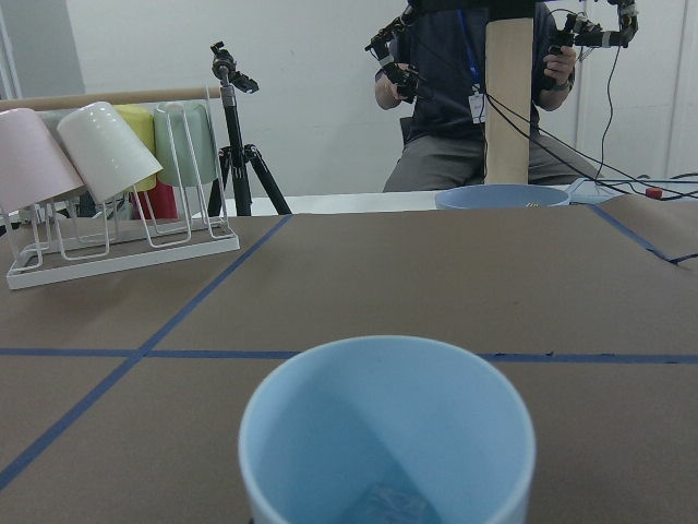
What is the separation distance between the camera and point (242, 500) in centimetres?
21.2

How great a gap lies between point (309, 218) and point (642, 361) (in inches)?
18.34

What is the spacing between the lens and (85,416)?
279mm

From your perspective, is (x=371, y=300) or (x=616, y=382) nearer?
(x=616, y=382)

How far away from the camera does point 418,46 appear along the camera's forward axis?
166.5cm

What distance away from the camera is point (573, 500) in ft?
0.66

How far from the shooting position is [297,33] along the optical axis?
2.38m

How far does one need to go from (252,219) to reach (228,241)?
0.14m

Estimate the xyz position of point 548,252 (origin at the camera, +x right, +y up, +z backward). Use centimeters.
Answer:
(19.0, 1.2, -48.5)

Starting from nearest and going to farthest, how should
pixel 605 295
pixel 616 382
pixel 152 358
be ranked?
pixel 616 382 < pixel 152 358 < pixel 605 295

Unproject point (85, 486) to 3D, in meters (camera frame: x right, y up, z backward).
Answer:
(-0.118, -0.099, -0.227)

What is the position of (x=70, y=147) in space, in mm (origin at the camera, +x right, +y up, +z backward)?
(-268, 112, -486)

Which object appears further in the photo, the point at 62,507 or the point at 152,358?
the point at 152,358

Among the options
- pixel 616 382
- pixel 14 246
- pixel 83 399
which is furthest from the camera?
pixel 14 246

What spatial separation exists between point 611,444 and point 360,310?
199mm

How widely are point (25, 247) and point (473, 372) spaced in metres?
0.59

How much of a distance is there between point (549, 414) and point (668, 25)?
261.1 cm

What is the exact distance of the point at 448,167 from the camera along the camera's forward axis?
1.50 meters

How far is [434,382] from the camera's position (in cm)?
17.8

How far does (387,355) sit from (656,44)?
8.745ft

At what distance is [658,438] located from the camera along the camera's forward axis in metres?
0.23

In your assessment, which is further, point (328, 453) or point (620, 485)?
point (620, 485)

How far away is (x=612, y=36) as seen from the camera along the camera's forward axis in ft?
3.97
